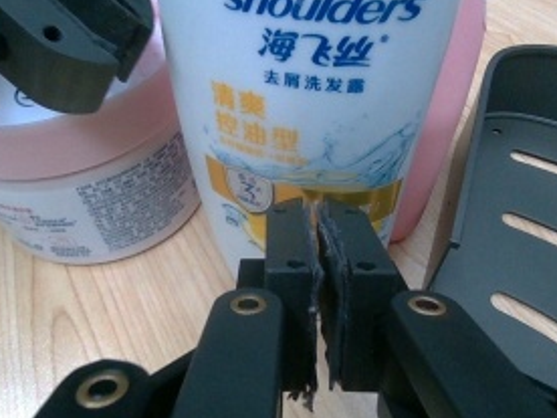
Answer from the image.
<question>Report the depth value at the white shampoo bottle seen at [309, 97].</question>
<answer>9.2 cm</answer>
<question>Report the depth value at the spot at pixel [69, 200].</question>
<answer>14.0 cm</answer>
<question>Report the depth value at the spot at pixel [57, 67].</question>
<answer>8.3 cm</answer>
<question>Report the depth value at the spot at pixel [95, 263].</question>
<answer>16.7 cm</answer>
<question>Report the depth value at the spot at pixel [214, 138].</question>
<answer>10.8 cm</answer>
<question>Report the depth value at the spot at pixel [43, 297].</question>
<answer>16.1 cm</answer>
